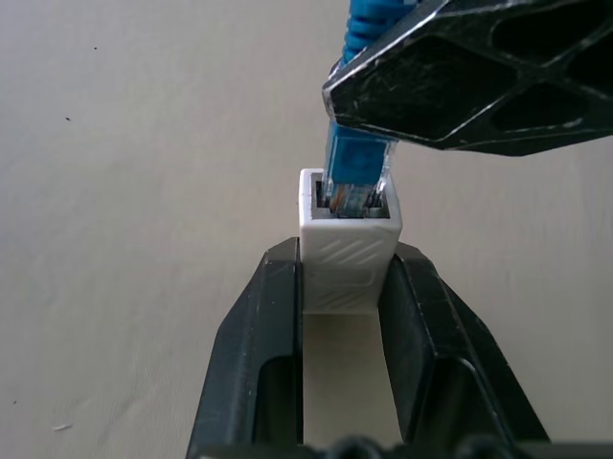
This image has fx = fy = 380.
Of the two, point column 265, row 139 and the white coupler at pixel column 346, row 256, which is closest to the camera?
The white coupler at pixel column 346, row 256.

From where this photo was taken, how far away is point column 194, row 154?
12.2 cm.

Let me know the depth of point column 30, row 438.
8.2 cm.

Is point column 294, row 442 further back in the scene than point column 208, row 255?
Nope.

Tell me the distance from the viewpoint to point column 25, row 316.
9.3 cm.

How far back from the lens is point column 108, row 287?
9.9 cm.

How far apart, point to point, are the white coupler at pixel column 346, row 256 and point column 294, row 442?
3.6 cm.

